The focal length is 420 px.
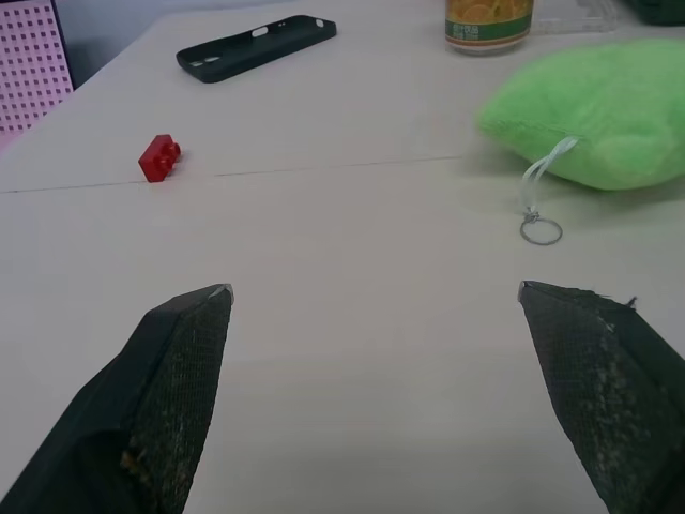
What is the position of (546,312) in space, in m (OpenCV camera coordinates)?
(0.043, 0.011, 0.090)

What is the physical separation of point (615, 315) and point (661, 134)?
150 mm

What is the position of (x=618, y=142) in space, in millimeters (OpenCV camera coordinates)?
(114, -48, 173)

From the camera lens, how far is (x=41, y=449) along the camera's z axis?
0.056m

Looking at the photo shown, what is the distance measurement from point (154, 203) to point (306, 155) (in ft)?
0.334

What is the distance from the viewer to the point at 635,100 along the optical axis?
0.175 metres

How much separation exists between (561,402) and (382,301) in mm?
100

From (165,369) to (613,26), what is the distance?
1.482ft

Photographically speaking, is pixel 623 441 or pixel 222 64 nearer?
pixel 623 441

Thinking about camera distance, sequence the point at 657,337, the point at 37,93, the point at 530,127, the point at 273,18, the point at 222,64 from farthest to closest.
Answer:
1. the point at 37,93
2. the point at 273,18
3. the point at 222,64
4. the point at 530,127
5. the point at 657,337

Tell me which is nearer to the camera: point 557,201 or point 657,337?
point 657,337

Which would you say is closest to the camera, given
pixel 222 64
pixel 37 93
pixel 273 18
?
pixel 222 64

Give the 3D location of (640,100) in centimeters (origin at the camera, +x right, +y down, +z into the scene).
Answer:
(12.5, -6.7, 17.5)

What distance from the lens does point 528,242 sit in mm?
193

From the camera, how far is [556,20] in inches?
15.10

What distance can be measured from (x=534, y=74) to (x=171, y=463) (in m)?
0.218

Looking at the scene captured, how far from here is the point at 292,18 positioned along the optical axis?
489 millimetres

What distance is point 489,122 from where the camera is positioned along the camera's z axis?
0.203m

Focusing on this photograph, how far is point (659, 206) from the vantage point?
0.196m

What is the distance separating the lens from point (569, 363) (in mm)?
80

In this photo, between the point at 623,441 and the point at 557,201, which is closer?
the point at 623,441

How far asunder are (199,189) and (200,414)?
0.216 metres

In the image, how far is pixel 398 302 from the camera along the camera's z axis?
17.8 centimetres
